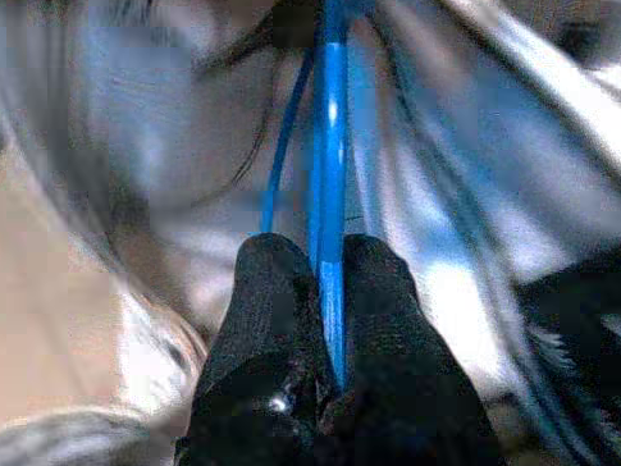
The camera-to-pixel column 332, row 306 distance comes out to 7.1 centimetres.
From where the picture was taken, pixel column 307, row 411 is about 6.1 centimetres away.
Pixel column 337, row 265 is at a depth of 7.7 centimetres.
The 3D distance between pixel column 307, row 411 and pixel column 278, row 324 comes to 1.2 centimetres.
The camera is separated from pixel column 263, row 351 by 6.5 centimetres.
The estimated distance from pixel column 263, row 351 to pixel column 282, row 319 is 0.5 centimetres.
